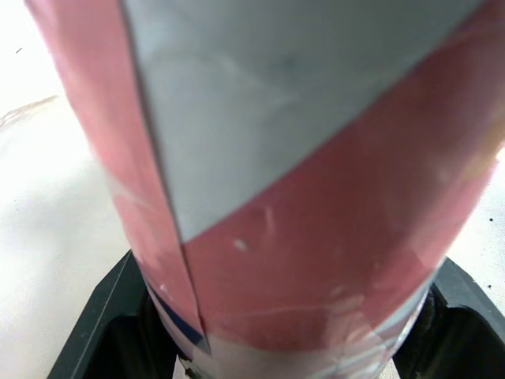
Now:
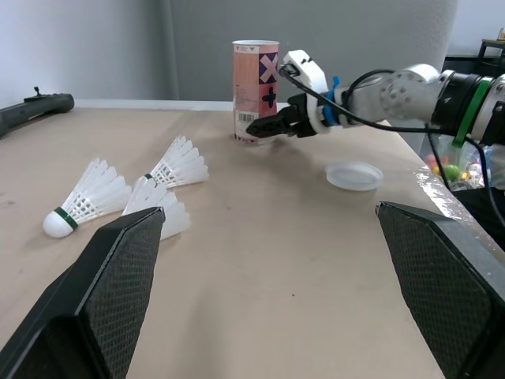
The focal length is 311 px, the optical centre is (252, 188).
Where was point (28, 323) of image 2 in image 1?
on the gripper
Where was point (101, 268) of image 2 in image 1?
on the gripper
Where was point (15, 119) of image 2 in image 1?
out of view
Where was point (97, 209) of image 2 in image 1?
out of view
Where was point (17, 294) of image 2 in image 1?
out of view
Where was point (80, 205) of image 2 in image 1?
out of view
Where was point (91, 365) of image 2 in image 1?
on the gripper
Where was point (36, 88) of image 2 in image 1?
out of view
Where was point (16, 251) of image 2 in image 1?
out of view
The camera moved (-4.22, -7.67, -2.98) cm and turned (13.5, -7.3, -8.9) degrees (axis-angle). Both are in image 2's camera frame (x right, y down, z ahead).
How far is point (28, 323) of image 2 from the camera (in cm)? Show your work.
Same point in image 1: it moves with the camera, so can't triangulate
Depth by eye ≈ 5.5 cm
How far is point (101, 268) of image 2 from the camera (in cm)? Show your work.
Same point in image 1: it moves with the camera, so can't triangulate
Depth by eye ≈ 6.3 cm
